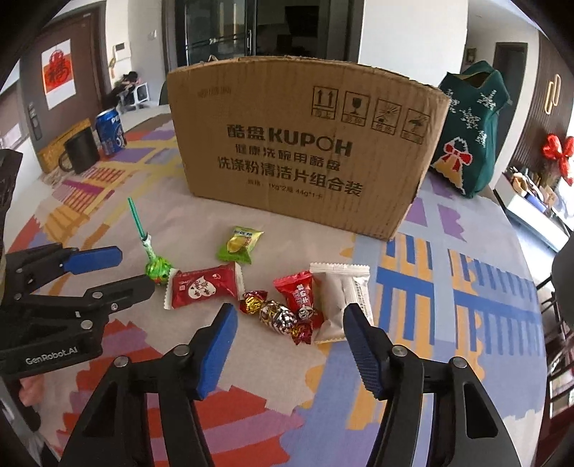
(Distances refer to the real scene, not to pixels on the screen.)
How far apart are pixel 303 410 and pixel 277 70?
0.224 meters

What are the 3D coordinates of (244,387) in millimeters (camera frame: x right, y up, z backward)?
(-30, -92, -123)

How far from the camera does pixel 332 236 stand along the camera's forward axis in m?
0.210

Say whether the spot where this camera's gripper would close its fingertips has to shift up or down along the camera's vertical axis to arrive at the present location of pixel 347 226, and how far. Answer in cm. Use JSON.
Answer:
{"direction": "up", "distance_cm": 5.6}

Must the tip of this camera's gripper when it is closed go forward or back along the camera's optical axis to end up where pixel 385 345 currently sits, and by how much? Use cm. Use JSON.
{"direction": "back", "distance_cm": 5.3}

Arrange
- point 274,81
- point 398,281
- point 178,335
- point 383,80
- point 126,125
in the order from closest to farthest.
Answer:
point 383,80 → point 274,81 → point 178,335 → point 398,281 → point 126,125

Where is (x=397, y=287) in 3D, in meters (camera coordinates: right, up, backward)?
(0.094, -0.035, -0.176)

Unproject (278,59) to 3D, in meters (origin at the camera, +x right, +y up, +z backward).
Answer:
(-0.008, 0.125, -0.107)

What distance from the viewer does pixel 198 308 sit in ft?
0.517

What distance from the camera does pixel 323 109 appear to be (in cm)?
12.9

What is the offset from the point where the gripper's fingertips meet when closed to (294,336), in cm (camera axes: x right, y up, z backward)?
(0.2, -2.0, -0.4)

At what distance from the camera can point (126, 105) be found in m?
1.333

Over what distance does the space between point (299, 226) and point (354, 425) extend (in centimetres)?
17.8

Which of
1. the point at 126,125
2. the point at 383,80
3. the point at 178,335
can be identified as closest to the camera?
the point at 383,80

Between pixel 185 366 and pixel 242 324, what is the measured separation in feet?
0.289

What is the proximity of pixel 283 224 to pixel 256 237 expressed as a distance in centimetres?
3.7

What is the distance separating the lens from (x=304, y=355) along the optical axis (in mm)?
139

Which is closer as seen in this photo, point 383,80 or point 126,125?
point 383,80

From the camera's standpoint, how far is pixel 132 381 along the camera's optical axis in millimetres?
52

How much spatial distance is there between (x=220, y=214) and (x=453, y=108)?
0.364 metres

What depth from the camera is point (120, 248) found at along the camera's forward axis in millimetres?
190

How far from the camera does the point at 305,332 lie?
0.133 meters

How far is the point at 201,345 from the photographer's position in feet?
0.250

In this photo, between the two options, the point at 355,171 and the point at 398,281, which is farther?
the point at 398,281

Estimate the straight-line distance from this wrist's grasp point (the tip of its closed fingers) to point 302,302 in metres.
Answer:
0.022

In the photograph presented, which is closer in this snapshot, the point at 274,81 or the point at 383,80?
the point at 383,80

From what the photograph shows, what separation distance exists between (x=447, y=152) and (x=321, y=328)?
324mm
